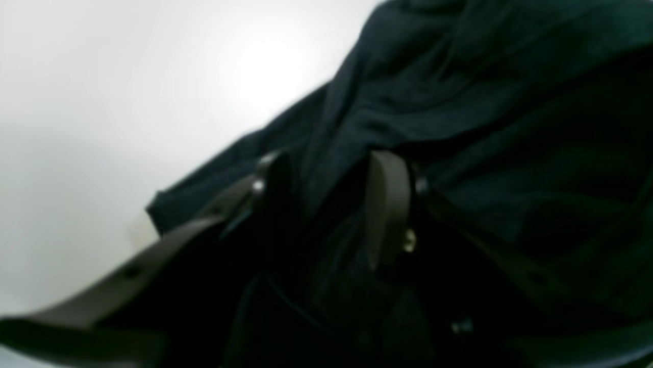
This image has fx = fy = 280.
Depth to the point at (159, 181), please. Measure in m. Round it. 0.15 meters or so.
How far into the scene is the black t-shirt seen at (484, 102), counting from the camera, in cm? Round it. About 13 centimeters from the camera.
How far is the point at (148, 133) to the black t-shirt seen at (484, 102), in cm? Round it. I'd say 17 centimeters.
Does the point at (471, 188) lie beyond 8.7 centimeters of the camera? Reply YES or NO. YES.
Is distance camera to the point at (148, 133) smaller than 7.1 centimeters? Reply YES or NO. NO.
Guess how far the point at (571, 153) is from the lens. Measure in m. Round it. Its depth is about 0.13 meters.
